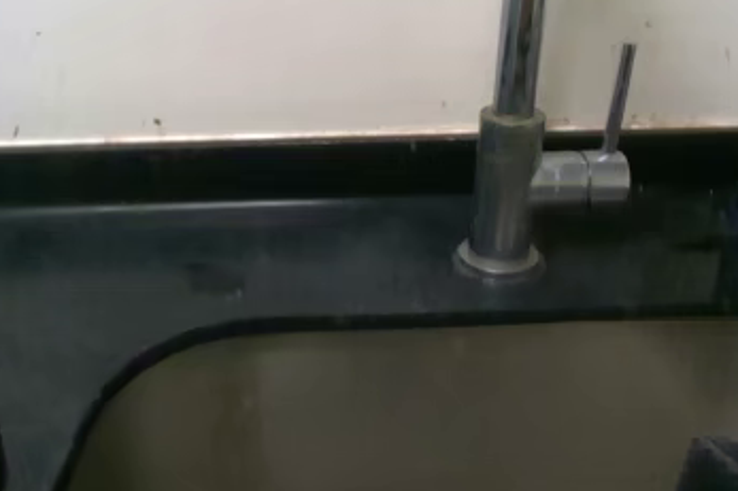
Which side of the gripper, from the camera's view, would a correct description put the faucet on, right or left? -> Right
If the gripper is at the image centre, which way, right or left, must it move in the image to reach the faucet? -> Right
